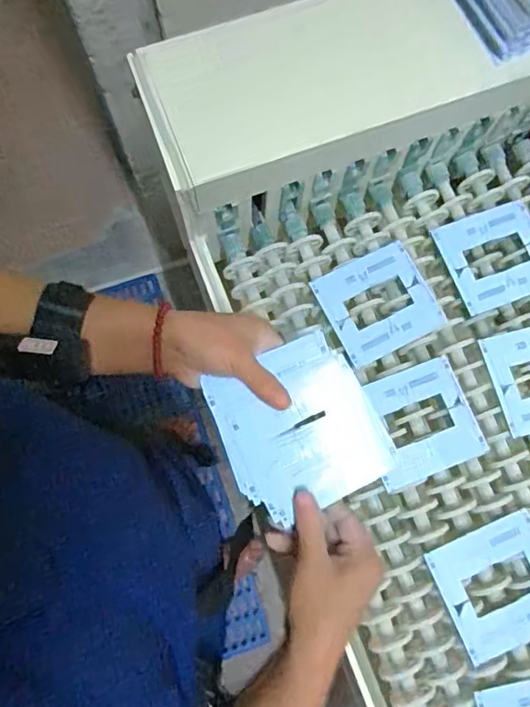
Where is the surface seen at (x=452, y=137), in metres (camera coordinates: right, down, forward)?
(0.197, -0.228, 0.555)

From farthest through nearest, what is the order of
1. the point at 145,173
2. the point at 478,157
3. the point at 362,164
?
the point at 145,173 > the point at 478,157 > the point at 362,164

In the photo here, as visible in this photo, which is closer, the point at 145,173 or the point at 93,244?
the point at 145,173

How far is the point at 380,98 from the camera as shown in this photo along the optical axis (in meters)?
0.65

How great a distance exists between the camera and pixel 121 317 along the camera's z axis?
411 mm

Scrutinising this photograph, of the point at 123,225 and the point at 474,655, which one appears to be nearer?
the point at 474,655

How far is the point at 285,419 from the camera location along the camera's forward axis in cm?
43.0

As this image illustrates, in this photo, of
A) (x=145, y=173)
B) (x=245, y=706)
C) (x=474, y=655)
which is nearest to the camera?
(x=245, y=706)

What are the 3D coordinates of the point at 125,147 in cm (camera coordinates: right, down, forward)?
(-27.7, -40.8, 104.5)

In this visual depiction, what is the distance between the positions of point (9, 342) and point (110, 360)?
72 millimetres

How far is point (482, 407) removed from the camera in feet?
1.72

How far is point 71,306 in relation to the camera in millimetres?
410

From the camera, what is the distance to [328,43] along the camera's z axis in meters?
0.57

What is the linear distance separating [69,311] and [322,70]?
41.2 cm

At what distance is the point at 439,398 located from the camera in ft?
1.70

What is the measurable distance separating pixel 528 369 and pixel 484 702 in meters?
0.31

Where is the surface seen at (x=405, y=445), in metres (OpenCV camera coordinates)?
(0.136, 0.089, 0.510)

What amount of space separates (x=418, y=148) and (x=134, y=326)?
35.5 centimetres

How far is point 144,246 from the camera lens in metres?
1.71

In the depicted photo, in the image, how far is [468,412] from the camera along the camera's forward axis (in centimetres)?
51.3

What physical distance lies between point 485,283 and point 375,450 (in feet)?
0.78

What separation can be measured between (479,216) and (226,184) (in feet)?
0.90

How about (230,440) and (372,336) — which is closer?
(230,440)
